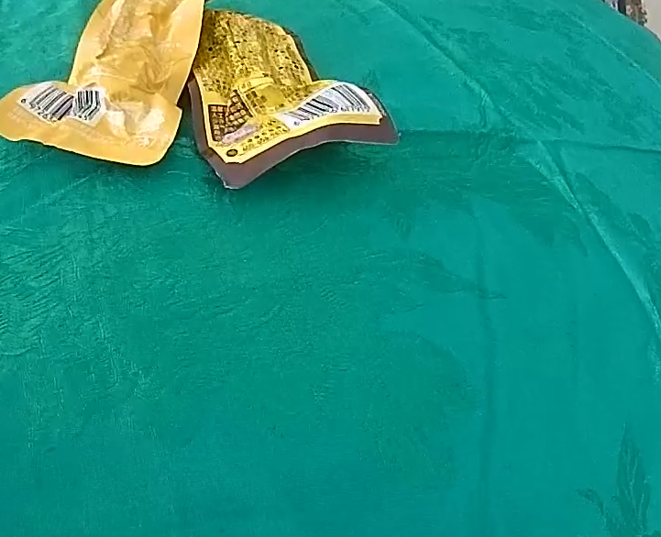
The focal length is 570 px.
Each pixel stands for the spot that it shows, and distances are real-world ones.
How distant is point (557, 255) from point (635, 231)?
6.4cm

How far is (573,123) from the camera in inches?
11.27

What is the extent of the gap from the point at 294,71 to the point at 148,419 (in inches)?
6.23

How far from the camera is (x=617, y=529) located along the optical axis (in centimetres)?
13.0

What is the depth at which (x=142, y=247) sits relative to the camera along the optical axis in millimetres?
158

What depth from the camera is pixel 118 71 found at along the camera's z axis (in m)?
0.193

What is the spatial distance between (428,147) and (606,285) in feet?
0.282

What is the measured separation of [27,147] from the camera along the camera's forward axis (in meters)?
0.184

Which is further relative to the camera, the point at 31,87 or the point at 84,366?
the point at 31,87

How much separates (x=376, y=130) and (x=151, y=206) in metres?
0.080

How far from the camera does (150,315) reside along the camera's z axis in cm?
14.2

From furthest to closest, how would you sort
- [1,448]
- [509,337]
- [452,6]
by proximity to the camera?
1. [452,6]
2. [509,337]
3. [1,448]

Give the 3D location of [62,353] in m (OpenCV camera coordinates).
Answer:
(-0.067, 0.020, 0.129)

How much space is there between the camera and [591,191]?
0.240 meters

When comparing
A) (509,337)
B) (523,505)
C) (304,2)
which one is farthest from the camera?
(304,2)

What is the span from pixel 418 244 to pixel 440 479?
0.260 feet

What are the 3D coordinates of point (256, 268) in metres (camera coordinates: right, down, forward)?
(-0.021, 0.000, 0.161)

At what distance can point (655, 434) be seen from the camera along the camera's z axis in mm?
155

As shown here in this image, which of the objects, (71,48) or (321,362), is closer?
(321,362)

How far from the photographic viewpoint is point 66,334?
13.3 centimetres

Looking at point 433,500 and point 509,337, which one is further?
point 509,337

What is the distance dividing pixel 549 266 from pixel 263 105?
11.5 centimetres

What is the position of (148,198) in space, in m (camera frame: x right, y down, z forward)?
(-0.056, -0.024, 0.173)
